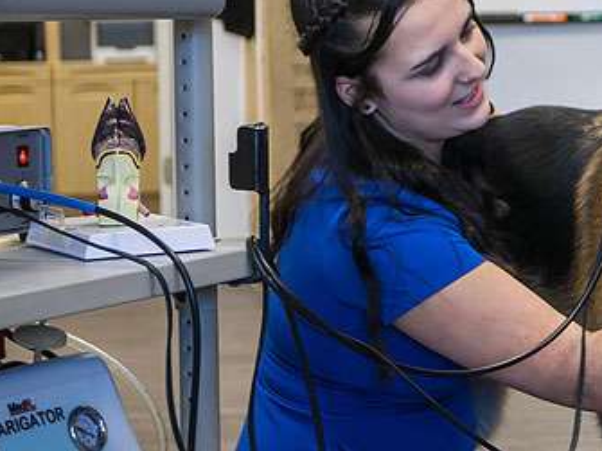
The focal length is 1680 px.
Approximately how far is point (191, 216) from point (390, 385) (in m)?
0.36

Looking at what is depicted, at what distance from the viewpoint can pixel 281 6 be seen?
5267mm

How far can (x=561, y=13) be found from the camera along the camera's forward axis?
18.7ft

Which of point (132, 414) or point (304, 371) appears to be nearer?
point (304, 371)

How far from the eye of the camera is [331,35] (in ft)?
5.70

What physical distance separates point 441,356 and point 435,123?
0.26 meters

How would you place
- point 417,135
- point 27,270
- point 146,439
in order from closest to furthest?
point 27,270, point 417,135, point 146,439

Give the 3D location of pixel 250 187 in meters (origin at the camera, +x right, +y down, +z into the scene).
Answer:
(-0.05, -0.04, 1.62)

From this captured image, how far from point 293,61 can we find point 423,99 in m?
3.47

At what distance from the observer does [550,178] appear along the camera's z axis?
224 centimetres

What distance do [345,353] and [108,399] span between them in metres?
0.32

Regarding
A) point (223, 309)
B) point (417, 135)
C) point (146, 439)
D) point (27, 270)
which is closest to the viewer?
point (27, 270)

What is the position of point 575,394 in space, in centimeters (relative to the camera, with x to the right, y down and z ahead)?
(29, 18, 176)

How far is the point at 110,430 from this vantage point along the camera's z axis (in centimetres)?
162

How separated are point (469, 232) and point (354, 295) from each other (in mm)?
159

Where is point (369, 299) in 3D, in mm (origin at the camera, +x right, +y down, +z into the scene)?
(72, 78, 1771)

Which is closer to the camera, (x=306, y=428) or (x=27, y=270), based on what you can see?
(x=27, y=270)

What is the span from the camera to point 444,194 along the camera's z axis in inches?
71.9

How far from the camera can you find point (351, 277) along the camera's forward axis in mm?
1771

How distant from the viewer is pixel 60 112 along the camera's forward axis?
7654 millimetres

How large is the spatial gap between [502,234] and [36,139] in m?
0.61

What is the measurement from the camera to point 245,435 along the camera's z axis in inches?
75.4

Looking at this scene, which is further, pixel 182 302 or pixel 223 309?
pixel 223 309
